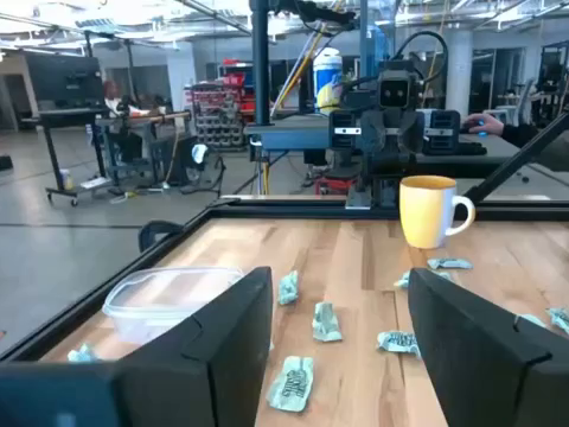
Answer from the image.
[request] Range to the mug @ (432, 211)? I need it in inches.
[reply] Maybe 18 in.
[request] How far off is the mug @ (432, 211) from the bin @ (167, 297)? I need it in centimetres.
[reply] approx 32 cm
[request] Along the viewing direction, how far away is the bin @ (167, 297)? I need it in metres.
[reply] About 0.41 m from the camera.
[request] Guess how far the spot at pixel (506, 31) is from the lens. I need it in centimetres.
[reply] Close to 313 cm.
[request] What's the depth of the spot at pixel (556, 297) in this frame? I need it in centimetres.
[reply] Maybe 36 cm.
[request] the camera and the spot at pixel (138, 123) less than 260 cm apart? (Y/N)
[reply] N
